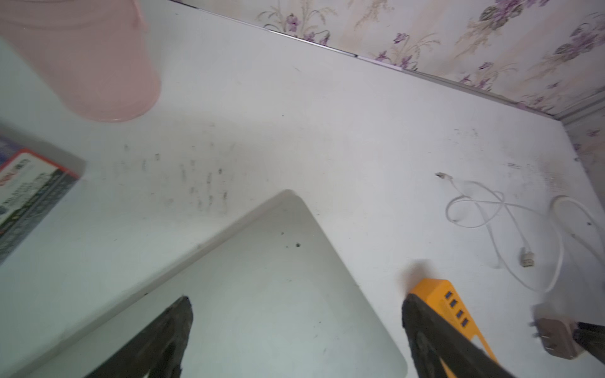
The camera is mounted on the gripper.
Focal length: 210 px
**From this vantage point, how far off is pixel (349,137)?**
316 millimetres

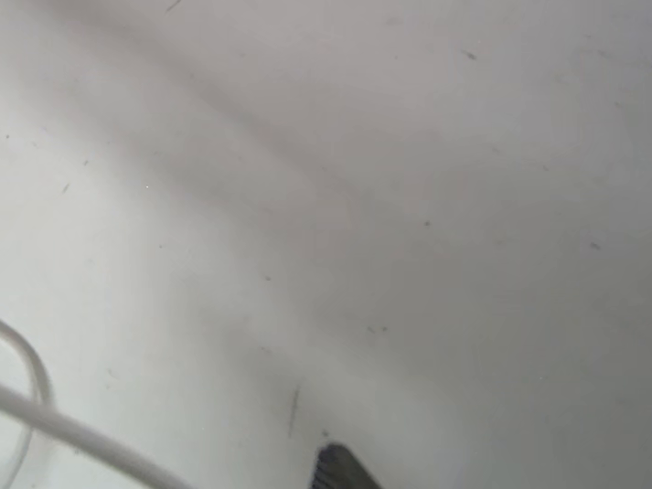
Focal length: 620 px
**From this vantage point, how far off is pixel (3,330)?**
159 millimetres

